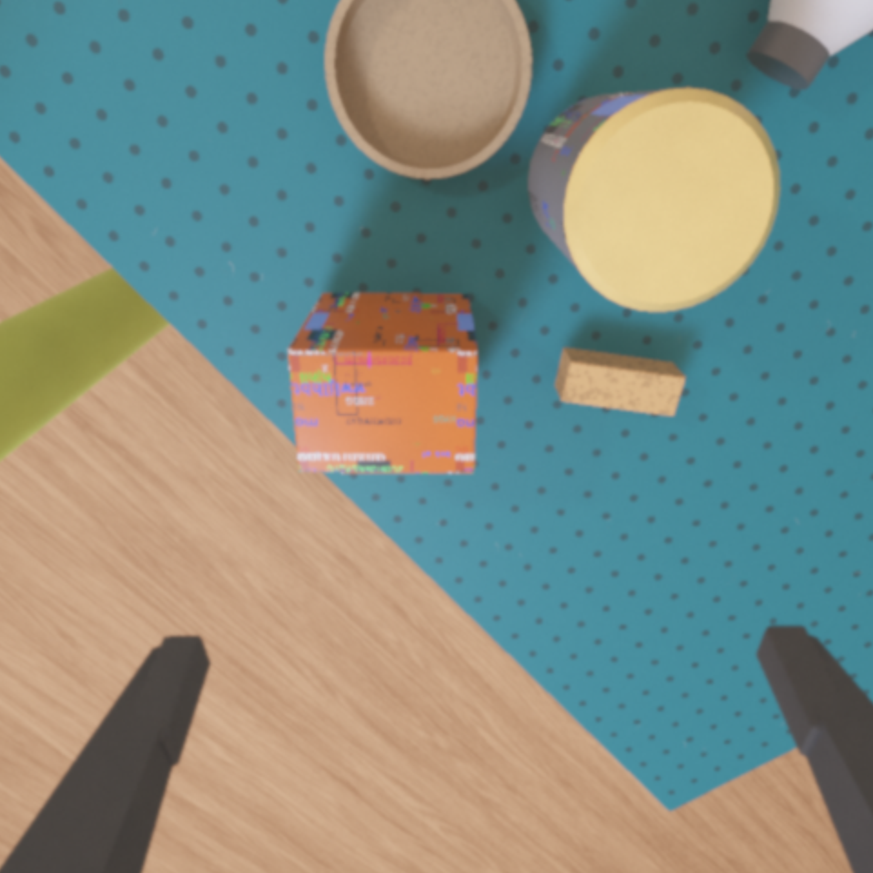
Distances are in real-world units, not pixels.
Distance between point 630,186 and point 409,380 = 110 millimetres
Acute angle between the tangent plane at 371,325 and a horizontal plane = 90°
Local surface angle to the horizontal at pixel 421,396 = 0°
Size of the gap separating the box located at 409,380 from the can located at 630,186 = 49 millimetres
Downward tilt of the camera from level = 64°
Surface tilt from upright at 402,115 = 90°
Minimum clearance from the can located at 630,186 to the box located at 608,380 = 50 millimetres
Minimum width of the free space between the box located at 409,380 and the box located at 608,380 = 49 millimetres
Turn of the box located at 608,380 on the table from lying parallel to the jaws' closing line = 10°
